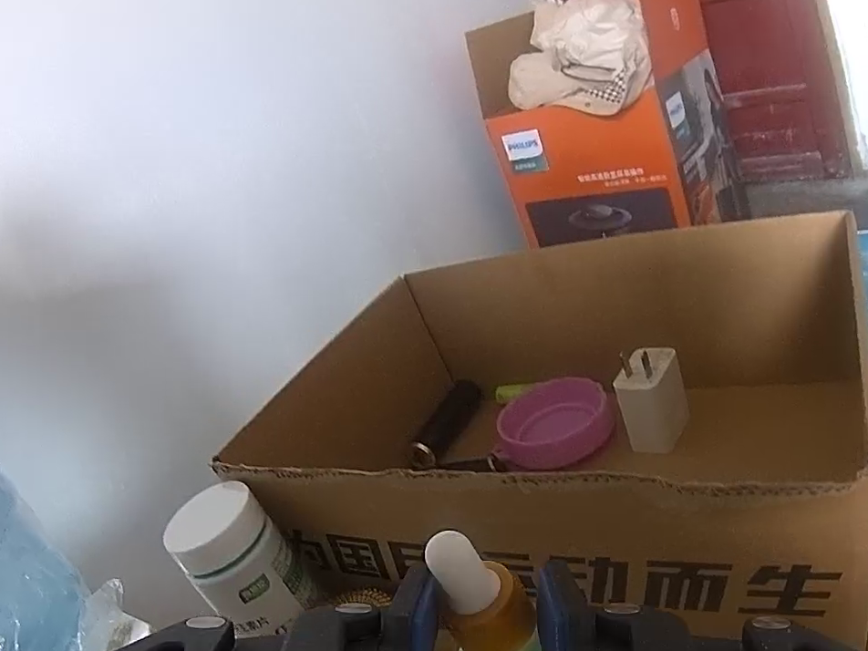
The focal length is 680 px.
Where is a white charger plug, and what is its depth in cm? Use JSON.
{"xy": [651, 401], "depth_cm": 36.2}
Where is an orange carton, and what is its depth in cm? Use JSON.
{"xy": [604, 178], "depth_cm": 132.7}
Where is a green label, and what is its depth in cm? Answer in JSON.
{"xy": [254, 589], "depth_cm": 29.3}
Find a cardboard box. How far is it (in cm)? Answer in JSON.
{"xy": [676, 524], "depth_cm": 21.4}
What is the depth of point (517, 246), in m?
1.64
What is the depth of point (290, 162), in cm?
107.3
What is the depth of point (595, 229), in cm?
142.7
